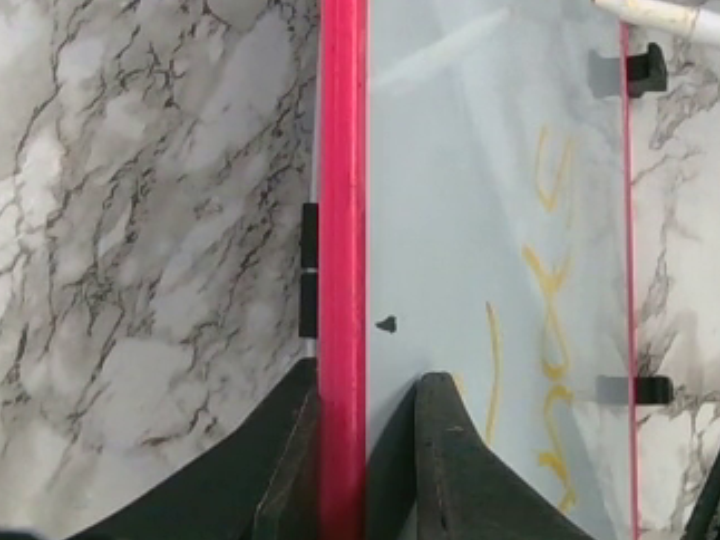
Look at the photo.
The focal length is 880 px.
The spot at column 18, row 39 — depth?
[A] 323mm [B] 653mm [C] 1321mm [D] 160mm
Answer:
[A] 323mm
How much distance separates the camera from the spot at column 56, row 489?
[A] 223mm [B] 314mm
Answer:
[B] 314mm
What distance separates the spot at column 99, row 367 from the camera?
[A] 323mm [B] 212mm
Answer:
[A] 323mm
